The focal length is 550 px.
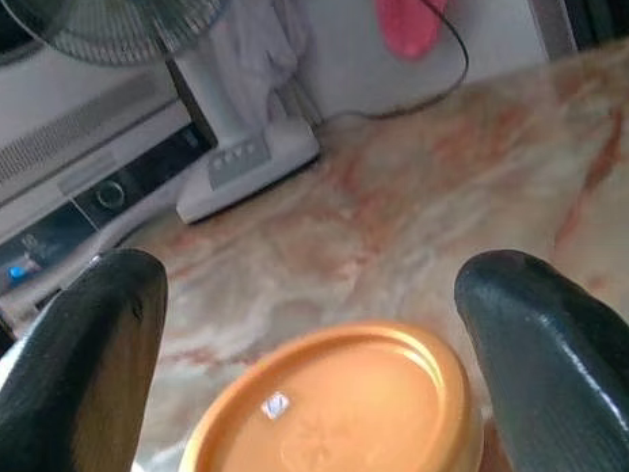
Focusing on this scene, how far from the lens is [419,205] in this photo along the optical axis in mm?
517

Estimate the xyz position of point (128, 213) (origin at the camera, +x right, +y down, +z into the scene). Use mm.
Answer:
(-391, -46, 1114)

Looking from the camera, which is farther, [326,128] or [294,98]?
[294,98]

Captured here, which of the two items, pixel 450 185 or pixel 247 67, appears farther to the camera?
pixel 247 67

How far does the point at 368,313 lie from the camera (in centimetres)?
39.7

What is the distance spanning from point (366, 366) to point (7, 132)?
100.6 cm

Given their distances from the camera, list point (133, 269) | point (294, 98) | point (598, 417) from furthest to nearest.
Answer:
point (294, 98), point (133, 269), point (598, 417)

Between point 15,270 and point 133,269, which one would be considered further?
point 15,270

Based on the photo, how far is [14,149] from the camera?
39.43 inches

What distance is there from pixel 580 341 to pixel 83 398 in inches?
2.42

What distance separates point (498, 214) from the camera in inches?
17.18

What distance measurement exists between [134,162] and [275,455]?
3.413 feet

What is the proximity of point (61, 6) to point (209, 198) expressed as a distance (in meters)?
0.328

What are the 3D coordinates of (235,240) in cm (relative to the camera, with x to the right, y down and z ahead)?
(-10.0, 0.6, 67.4)

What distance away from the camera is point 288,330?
0.428 meters

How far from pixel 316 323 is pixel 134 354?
1.106 feet

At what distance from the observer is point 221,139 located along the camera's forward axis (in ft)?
3.012

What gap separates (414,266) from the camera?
1.399 feet

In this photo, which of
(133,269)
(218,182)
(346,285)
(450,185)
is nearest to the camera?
(133,269)

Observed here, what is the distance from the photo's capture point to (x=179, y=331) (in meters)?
0.517

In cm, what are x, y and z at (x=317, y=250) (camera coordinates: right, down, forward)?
(0.2, 1.4, 53.3)

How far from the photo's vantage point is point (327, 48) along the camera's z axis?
103.0 cm

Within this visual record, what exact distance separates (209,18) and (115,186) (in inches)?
18.67
